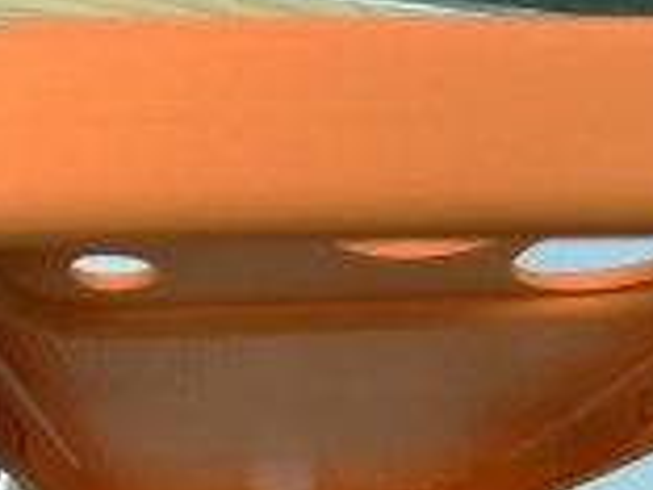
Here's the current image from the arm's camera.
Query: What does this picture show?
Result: It shows a close, blurry view of a hollow orange object with rounded cutouts and a shaded interior.
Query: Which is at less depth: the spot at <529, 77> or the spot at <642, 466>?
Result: The spot at <529, 77>.
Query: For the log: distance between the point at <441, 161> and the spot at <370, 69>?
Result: Around 6 mm.
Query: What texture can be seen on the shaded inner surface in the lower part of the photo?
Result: It has a faint pattern of fine lines.
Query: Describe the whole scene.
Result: A blurry close-up shows a hollow orange object that fills nearly the whole view, with a smooth band across the upper part and rounded openings in the wall below it. Its shaded inside looks brownish, and pale blue shows through some of the openings. A little of the background is visible at the top, with a light tan area on the left and a dark area on the right.
